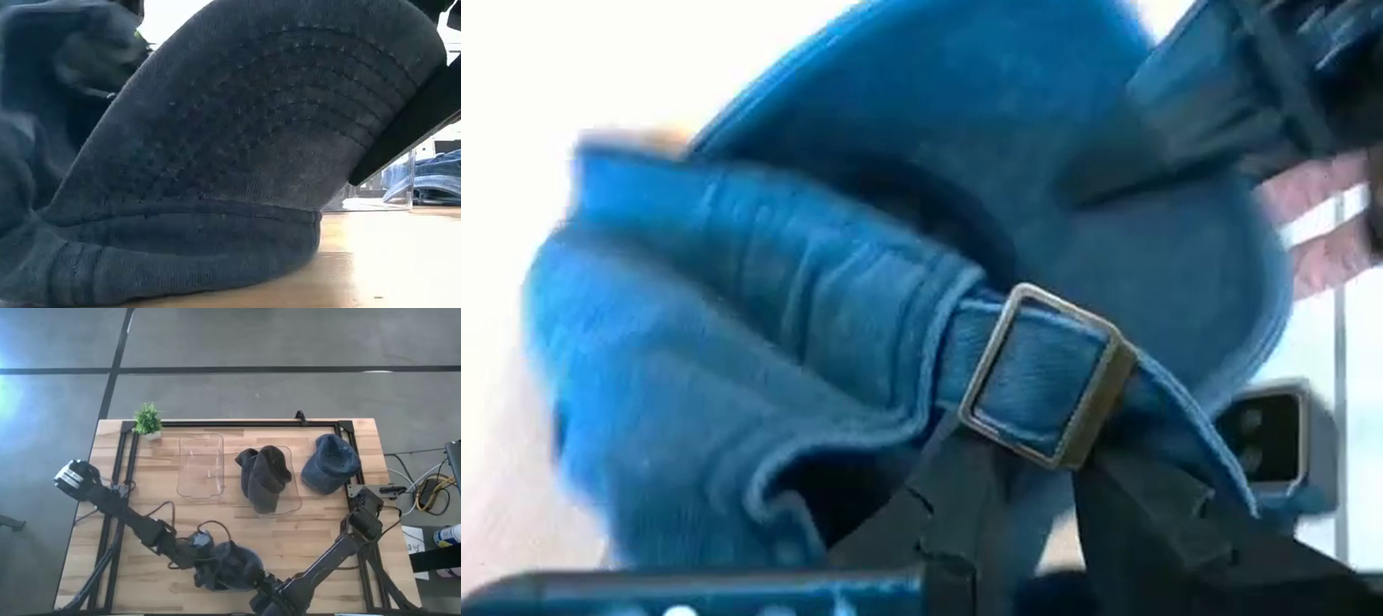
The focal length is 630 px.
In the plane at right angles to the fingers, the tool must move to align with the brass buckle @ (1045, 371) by 1 millimeter left and 14 millimeters up.
